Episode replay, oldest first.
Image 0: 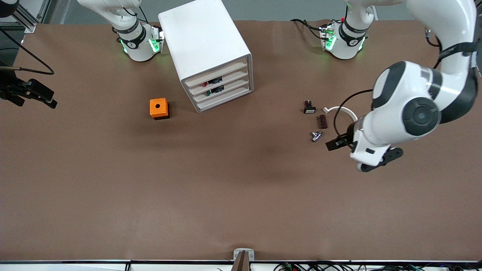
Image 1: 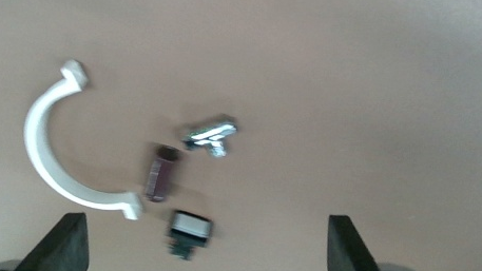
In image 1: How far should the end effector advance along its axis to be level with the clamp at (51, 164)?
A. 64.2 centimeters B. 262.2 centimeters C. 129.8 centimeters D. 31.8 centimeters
D.
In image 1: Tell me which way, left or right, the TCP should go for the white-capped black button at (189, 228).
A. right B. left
B.
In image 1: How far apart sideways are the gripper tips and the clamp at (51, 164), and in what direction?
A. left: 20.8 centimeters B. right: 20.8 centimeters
A.
